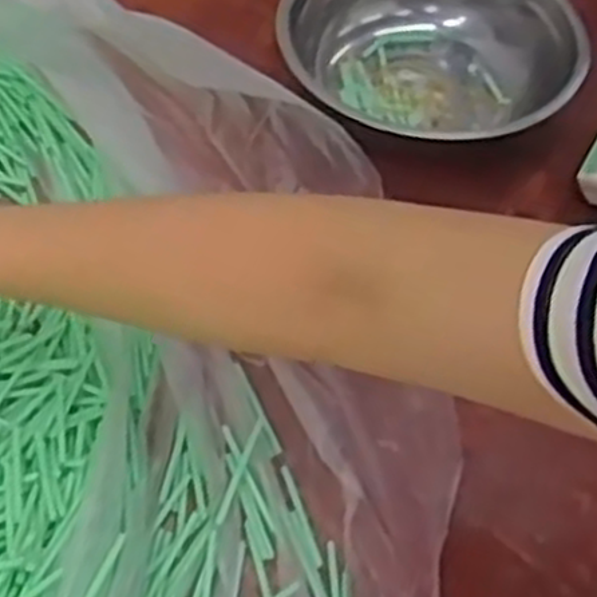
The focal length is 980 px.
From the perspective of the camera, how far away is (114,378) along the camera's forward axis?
1.814ft

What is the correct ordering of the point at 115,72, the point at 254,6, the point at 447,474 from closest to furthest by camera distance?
the point at 447,474
the point at 115,72
the point at 254,6

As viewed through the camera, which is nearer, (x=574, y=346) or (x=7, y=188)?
(x=574, y=346)

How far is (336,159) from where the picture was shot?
0.55 metres

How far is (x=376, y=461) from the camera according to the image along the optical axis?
20.90 inches

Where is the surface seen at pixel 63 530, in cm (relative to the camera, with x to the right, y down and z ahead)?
(-11.1, 10.9, 46.6)

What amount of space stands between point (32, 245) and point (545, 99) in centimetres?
35.7

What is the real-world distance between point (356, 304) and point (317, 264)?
0.03 meters

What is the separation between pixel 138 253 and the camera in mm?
463

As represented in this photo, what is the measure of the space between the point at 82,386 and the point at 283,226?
16.4cm

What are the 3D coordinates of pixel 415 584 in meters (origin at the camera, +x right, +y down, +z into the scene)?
(0.057, 0.140, 0.508)

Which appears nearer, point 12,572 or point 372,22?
point 12,572

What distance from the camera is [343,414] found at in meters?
0.54

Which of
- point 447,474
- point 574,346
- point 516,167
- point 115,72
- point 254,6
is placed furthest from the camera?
point 254,6

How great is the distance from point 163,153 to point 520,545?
0.31m

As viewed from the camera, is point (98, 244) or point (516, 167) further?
point (516, 167)

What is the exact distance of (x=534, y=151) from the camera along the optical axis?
2.285ft

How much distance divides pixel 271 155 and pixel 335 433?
0.16 meters

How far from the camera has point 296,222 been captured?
1.501 ft

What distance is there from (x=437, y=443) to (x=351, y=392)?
5.1cm

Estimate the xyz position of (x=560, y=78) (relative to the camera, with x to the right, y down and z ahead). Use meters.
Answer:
(0.170, -0.145, 0.653)

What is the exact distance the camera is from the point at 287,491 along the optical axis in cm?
53.2

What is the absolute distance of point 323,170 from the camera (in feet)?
1.83
